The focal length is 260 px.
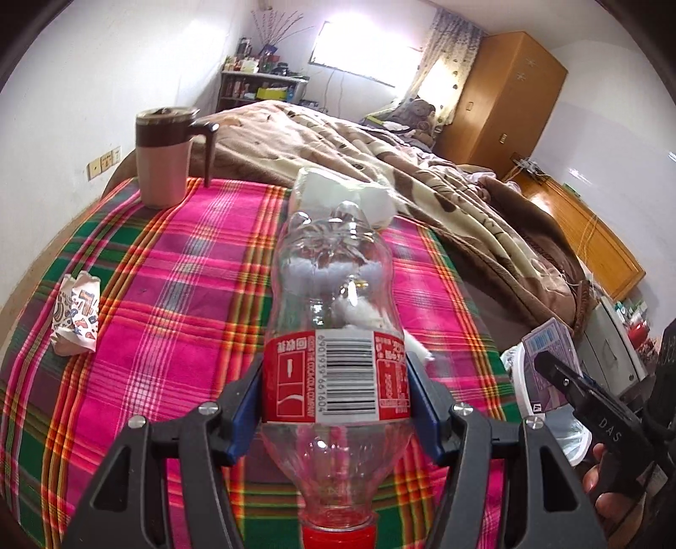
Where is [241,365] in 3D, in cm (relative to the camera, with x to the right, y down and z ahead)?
(-7.4, 5.9, 19.2)

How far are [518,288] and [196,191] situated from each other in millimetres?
757

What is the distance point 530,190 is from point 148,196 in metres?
2.17

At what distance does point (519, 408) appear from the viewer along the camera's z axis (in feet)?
0.80

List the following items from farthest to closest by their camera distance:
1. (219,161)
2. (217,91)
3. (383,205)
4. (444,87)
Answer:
(444,87), (217,91), (219,161), (383,205)

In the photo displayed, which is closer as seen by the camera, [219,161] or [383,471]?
[383,471]

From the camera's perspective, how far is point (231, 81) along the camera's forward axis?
62.55 inches

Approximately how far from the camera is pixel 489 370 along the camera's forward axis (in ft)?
0.87

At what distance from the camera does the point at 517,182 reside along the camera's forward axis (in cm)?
152.7

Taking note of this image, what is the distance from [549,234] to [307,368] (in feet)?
4.34

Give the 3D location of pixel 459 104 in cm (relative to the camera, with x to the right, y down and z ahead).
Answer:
(121.0, -180.5, 182.6)

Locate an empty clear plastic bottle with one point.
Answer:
(334, 296)

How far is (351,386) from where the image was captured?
82 millimetres

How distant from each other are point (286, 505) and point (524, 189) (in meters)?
2.19

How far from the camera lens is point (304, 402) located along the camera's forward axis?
81 mm

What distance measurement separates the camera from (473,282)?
0.56 m

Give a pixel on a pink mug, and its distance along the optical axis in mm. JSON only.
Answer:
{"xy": [165, 161], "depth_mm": 246}

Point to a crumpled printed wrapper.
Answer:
(76,315)

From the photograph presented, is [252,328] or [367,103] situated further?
[367,103]

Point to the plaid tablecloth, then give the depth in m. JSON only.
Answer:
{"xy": [182, 275], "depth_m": 0.229}

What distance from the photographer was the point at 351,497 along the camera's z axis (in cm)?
7.1
